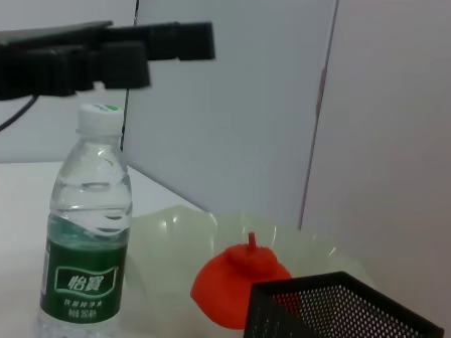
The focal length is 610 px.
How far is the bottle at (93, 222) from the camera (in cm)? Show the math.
Actual size ≈ 5.7 cm
Edge pixels: (49, 218), (130, 226)
Size in pixels = √((130 − 49)² + (226 − 218)²) = 81 px
Distance = focal length × actual size ÷ size in pixels = 610 × 5.7 ÷ 81 = 42.9 cm
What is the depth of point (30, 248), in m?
0.61
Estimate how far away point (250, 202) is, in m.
0.71
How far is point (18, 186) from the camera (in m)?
0.79
